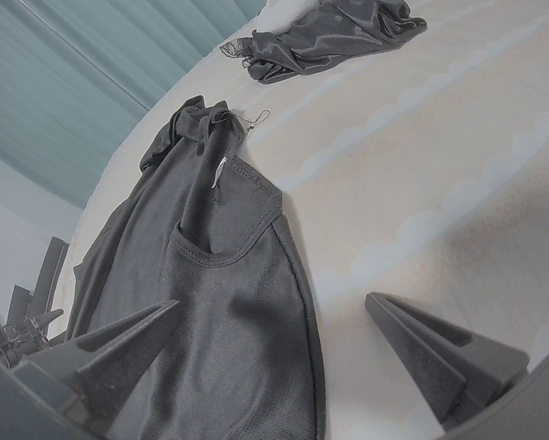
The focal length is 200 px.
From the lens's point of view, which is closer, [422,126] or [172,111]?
[422,126]

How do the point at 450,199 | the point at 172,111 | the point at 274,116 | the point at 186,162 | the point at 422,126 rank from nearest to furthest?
1. the point at 450,199
2. the point at 422,126
3. the point at 274,116
4. the point at 186,162
5. the point at 172,111

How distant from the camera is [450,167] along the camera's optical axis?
8.4 cm

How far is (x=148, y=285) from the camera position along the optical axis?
0.558 ft

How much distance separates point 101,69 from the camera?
2.973 ft

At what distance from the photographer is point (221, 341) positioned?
11.0cm

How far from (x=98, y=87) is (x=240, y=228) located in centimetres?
182.9

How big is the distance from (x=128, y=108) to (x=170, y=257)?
1.745 m

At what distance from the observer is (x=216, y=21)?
91.7cm

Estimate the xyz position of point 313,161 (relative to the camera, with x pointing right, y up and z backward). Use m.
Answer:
(0.027, 0.041, -0.137)

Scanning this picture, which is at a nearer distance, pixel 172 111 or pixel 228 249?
pixel 228 249

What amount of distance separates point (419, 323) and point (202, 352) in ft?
0.396

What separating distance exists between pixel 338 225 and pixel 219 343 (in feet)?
0.323

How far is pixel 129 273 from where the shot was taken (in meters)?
0.209

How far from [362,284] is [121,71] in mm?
1794

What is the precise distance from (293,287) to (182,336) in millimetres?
89

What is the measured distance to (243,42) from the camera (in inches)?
8.66

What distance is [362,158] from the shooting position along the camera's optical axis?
11.7 cm

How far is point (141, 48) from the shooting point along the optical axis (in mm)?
911

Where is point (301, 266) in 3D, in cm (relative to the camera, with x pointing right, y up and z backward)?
(1.5, -2.5, -11.0)

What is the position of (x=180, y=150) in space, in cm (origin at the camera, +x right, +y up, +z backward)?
(-12.9, 9.4, -25.2)

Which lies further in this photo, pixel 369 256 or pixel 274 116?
pixel 274 116

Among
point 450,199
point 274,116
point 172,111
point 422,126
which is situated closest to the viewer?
point 450,199
